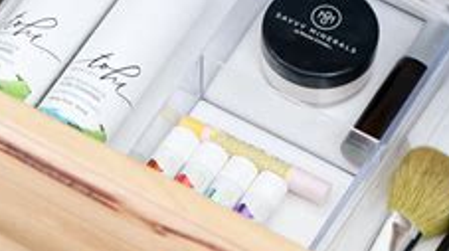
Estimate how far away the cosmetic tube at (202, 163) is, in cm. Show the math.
Edge pixels: (219, 143), (187, 187)
Actual size ≈ 2.7 cm
Apparent size = √((219 - 187)² + (187 - 143)²) = 54 px
Focal length ≈ 1840 px
Distance = focal length × actual size / apparent size = 1840 × 2.7 / 54 = 92.0 cm
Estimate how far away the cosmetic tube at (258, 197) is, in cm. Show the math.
Edge pixels: (280, 175), (249, 219)
Actual size ≈ 2.6 cm
Apparent size = √((280 - 249)² + (219 - 175)²) = 54 px
Distance = focal length × actual size / apparent size = 1840 × 2.6 / 54 = 88.6 cm
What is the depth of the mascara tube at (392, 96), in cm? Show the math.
Edge pixels: (441, 27), (346, 160)
Actual size ≈ 8.1 cm
Apparent size = √((441 - 346)² + (160 - 27)²) = 163 px
Distance = focal length × actual size / apparent size = 1840 × 8.1 / 163 = 91.4 cm
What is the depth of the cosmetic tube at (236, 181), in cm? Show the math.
Edge pixels: (249, 157), (217, 204)
Actual size ≈ 2.7 cm
Apparent size = √((249 - 217)² + (204 - 157)²) = 57 px
Distance = focal length × actual size / apparent size = 1840 × 2.7 / 57 = 87.2 cm
